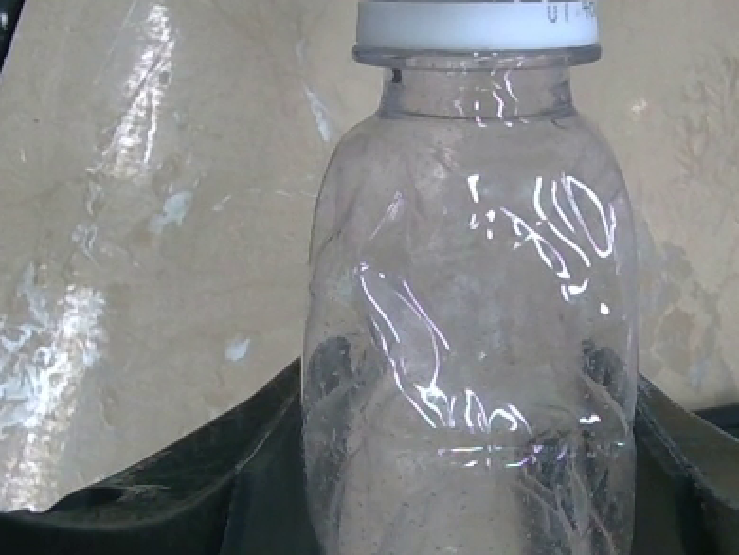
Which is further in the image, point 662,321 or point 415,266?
point 662,321

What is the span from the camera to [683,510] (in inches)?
2.78

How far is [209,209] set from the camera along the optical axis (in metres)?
0.30

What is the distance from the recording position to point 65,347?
28.9cm

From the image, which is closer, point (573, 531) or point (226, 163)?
point (573, 531)

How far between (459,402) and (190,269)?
22.8 cm

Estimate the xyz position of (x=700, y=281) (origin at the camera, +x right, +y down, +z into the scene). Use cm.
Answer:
(15.5, 0.2, 33.3)

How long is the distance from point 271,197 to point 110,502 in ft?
0.78

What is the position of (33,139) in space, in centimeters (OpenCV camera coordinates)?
(-12.5, -5.2, 29.7)

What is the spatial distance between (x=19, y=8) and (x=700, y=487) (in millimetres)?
309

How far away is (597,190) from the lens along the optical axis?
91 mm

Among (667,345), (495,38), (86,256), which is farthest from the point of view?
(667,345)

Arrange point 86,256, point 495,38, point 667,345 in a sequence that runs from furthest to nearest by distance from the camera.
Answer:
point 667,345, point 86,256, point 495,38

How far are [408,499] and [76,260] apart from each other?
0.774ft

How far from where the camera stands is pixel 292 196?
31.0 cm

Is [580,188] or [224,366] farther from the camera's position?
[224,366]

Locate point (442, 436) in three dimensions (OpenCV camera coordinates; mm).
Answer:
(9, 19, 87)

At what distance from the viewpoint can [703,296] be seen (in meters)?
0.33

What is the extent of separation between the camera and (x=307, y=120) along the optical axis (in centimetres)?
31.5

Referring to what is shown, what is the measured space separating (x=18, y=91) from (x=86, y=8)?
4.2 cm

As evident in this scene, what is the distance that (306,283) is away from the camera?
0.30 m

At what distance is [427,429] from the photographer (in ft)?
0.29

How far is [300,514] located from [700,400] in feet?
0.91
